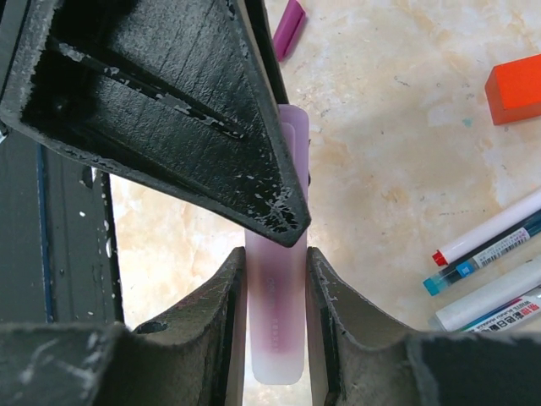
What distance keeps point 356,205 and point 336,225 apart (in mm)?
17

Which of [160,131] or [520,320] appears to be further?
[520,320]

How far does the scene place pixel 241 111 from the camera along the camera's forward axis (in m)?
0.100

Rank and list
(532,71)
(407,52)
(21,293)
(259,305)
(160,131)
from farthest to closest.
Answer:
(21,293) > (407,52) > (532,71) > (259,305) > (160,131)

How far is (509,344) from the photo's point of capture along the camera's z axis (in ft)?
0.106

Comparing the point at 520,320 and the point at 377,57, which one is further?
the point at 377,57

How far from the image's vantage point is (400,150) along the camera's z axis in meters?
0.220

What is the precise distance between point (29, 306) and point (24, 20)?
28.7 centimetres

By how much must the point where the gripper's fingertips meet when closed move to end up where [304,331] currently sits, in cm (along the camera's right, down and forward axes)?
(1.0, 3.2, 0.1)

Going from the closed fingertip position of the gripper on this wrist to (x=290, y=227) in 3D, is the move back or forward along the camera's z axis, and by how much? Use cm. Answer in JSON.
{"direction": "back", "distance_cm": 3.6}

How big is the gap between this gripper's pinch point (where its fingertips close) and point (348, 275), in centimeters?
8.8

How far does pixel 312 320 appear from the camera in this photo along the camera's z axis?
0.385ft

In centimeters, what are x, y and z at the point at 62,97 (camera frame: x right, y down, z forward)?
(-5.4, -2.7, 9.7)

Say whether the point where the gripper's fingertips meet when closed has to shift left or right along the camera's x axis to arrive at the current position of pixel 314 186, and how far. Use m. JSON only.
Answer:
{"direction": "right", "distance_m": 0.025}

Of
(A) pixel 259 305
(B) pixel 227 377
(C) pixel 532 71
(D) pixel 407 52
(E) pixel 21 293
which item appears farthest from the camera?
(E) pixel 21 293

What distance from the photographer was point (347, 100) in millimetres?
236

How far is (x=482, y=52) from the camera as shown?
0.692ft

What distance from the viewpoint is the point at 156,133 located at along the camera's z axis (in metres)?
0.103

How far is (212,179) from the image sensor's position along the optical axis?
0.354 feet

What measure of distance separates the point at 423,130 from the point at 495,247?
0.258ft

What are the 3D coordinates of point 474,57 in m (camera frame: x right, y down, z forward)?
(0.123, -0.087, 0.212)

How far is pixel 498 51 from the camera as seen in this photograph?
20.8 centimetres

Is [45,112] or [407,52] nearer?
[45,112]

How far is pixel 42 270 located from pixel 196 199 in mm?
256

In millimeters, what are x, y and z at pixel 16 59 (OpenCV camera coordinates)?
(-57, -32, 85)

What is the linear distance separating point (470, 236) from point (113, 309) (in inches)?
9.78

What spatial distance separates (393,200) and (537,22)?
5.19 inches
